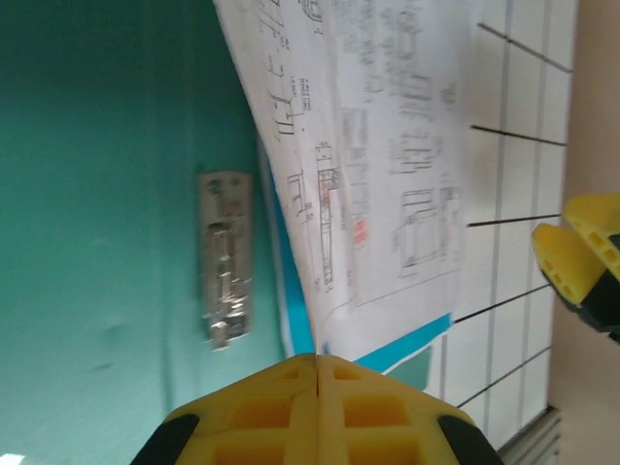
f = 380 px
(1) If the photo is rotated 90 degrees clockwise, which ends up farther right: the metal clip or the files?
Solution: the files
(2) Seen from in front of a backlit sign showing this photo, does the metal clip appear to the right or left of the files?
Solution: left
(3) Should I tell a person facing the camera to turn to their left from the metal clip to find the files?
Solution: yes
(4) Suppose the photo is turned upside down. Does the folder end up nearer the top than the files?
Solution: yes
